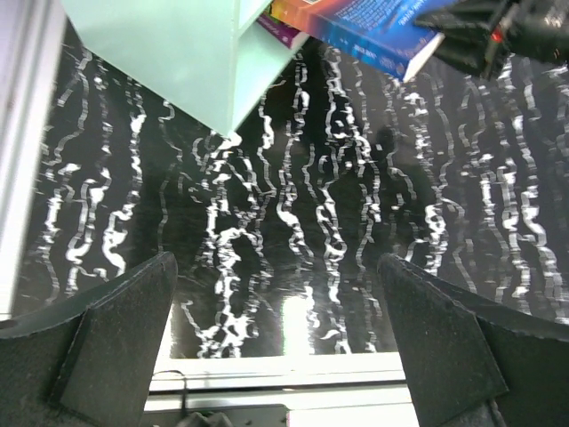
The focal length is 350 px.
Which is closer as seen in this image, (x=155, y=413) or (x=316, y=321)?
(x=155, y=413)

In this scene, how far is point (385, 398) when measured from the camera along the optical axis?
1.403ft

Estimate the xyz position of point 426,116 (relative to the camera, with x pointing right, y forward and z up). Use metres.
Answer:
(0.224, 0.550, 0.159)

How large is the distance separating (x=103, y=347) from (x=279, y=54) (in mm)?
513

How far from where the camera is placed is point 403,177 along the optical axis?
51.4 centimetres

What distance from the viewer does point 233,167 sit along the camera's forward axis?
472mm

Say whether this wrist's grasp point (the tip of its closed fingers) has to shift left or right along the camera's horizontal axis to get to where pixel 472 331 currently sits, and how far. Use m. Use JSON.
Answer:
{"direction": "right", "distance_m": 0.045}

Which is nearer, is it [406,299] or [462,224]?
[406,299]

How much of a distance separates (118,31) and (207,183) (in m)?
0.20

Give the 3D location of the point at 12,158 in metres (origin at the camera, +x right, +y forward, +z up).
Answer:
(-0.339, 0.425, 0.072)

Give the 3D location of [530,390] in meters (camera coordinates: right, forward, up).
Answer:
(0.045, 0.063, -0.032)

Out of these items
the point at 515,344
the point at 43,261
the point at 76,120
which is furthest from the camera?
the point at 76,120

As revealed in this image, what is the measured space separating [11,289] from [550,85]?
2.883ft

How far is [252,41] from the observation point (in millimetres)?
516

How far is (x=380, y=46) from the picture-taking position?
1.232 feet

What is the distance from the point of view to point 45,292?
1.292 ft

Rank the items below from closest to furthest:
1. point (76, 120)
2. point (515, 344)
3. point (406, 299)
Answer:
point (515, 344) < point (406, 299) < point (76, 120)

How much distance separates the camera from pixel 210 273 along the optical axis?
0.43 m

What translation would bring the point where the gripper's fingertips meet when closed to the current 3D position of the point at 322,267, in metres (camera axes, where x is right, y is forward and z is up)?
(0.050, 0.308, -0.047)

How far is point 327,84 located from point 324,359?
39.7cm

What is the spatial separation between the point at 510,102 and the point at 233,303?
0.57 m

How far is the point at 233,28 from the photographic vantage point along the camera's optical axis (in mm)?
295

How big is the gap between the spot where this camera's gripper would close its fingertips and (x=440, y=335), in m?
0.07

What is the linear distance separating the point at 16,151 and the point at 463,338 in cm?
52.5

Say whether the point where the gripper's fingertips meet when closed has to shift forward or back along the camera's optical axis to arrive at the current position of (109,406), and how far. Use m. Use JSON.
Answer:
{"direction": "back", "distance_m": 0.060}

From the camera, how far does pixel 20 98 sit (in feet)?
1.47

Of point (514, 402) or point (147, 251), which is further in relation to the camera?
point (147, 251)
